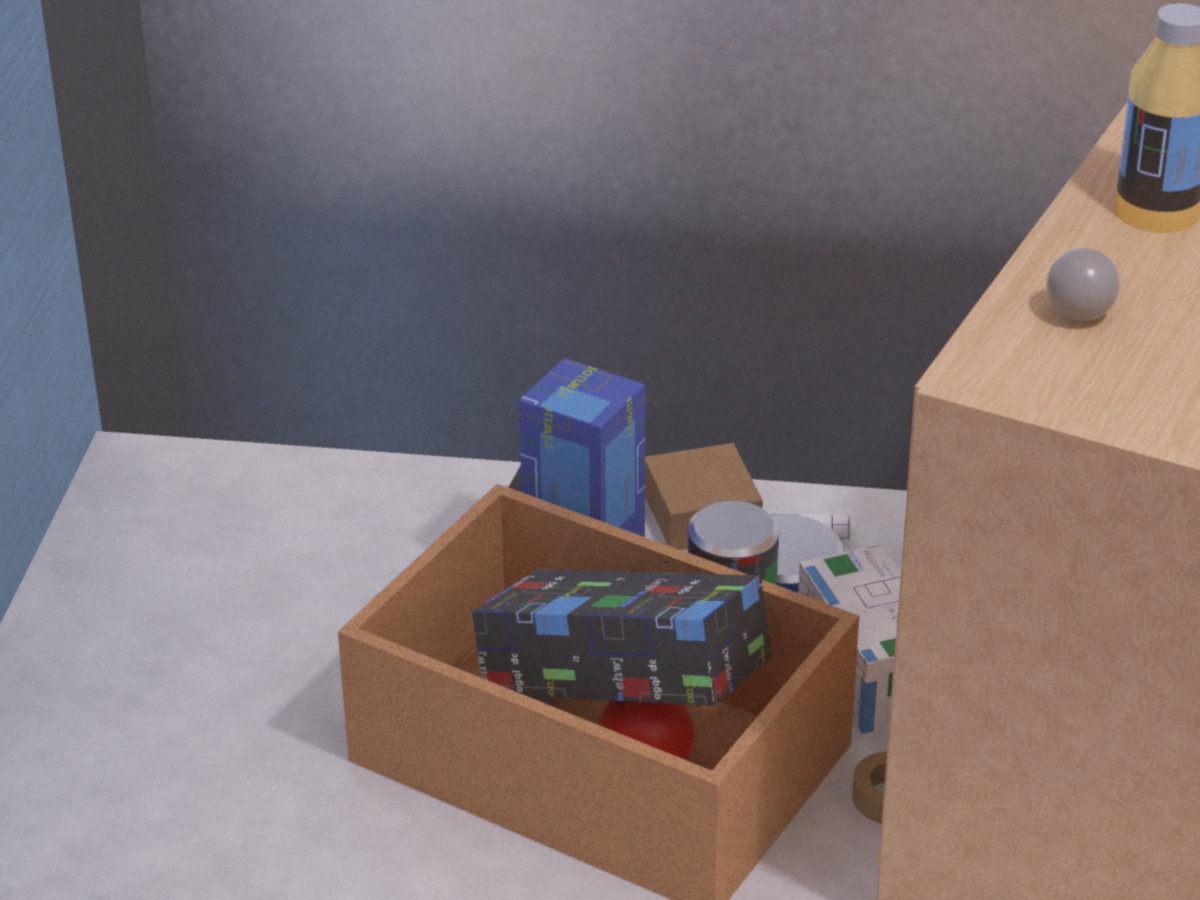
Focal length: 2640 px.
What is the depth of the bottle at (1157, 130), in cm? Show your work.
Actual span ≈ 13.3 cm
Edges: (1157, 23), (1157, 232)
Apparent span = 232 − 23 = 209 px
Distance from the camera = focal length × actual span ÷ apparent span = 2640 × 13.3 ÷ 209 = 168.0 cm
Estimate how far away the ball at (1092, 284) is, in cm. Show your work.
Actual span ≈ 4.2 cm
Edges: (1046, 284), (1119, 284)
Apparent span = 1119 − 1046 = 73 px
Distance from the camera = focal length × actual span ÷ apparent span = 2640 × 4.2 ÷ 73 = 151.9 cm
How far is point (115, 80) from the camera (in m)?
4.450
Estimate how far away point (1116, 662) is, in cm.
154.1
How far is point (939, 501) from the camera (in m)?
1.539
